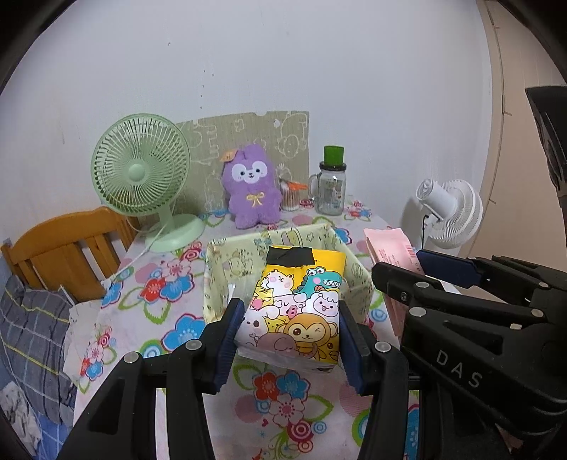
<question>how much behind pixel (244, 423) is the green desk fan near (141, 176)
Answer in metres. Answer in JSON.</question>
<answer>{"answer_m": 0.139}</answer>
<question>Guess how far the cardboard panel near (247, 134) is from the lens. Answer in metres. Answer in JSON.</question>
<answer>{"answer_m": 0.544}</answer>
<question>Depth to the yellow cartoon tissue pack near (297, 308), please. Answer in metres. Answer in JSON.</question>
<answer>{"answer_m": 0.106}</answer>
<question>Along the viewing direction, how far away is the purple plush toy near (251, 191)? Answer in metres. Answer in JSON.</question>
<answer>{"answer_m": 0.515}</answer>
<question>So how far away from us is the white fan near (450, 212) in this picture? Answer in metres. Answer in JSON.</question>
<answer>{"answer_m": 0.627}</answer>
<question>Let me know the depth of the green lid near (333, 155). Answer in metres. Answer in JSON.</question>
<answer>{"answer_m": 0.507}</answer>
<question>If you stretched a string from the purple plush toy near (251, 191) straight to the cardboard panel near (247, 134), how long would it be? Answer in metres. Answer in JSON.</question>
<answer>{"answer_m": 0.182}</answer>
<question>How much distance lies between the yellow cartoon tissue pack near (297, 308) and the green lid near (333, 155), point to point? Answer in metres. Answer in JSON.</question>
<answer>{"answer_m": 0.493}</answer>
